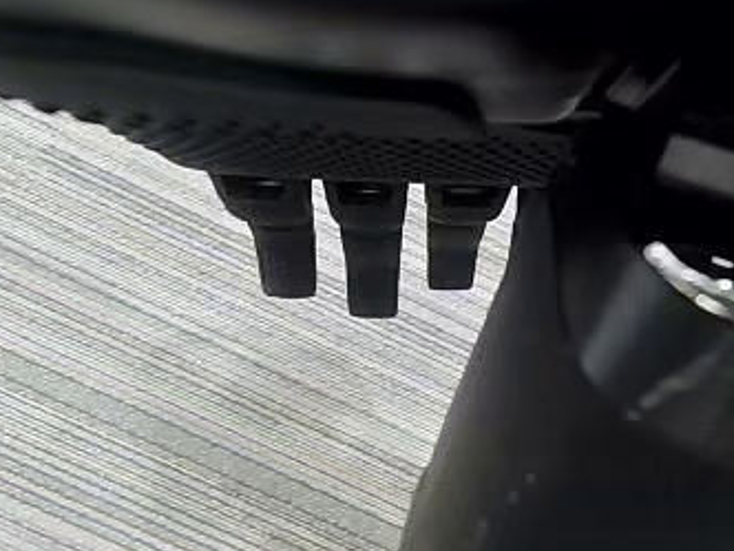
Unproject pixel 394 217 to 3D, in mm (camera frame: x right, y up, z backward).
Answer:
(7, 14, -160)

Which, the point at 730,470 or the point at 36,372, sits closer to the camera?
the point at 730,470

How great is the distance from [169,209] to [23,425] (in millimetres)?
215

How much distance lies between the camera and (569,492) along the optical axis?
78 mm

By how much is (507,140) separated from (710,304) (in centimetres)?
2.8

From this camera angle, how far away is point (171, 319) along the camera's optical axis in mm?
603

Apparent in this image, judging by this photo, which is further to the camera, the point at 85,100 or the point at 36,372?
the point at 36,372

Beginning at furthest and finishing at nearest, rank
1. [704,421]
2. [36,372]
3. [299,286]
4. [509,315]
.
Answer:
[36,372] → [299,286] → [509,315] → [704,421]

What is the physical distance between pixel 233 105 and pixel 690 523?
6.8 cm

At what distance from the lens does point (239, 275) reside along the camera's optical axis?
2.048ft

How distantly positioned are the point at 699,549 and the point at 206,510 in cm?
52.7

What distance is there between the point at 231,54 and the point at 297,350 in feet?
1.812

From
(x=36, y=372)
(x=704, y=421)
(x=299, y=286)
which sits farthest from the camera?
(x=36, y=372)

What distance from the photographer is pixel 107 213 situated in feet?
2.073

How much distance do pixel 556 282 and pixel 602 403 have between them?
0.051ft

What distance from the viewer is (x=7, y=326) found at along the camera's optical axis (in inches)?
23.19

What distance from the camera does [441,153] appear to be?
0.080 metres

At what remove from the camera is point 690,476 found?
0.069m

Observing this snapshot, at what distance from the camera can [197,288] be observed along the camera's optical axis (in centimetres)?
61.6

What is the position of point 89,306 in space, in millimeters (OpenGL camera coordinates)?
(-231, -27, -600)

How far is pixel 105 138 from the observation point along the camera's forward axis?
65.8 centimetres

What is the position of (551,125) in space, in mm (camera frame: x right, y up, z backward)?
(21, 17, -74)

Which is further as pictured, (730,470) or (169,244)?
(169,244)
